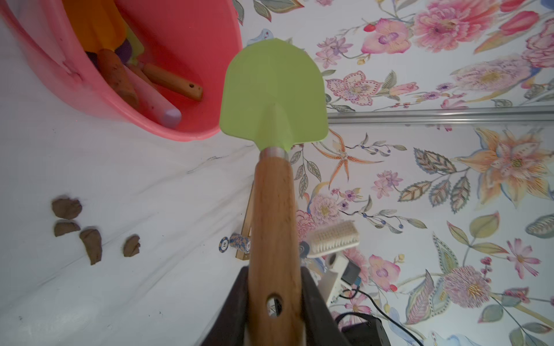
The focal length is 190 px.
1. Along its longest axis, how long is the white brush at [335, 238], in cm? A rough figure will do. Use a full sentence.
The length of the white brush at [335, 238] is about 8 cm.
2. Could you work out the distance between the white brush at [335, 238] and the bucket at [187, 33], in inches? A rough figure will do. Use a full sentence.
The white brush at [335, 238] and the bucket at [187, 33] are 15 in apart.
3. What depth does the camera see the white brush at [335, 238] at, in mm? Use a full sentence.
From the viewpoint of this photo, the white brush at [335, 238] is 308 mm away.
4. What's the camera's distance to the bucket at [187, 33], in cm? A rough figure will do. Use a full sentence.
In camera coordinates, the bucket at [187, 33] has a depth of 29 cm.
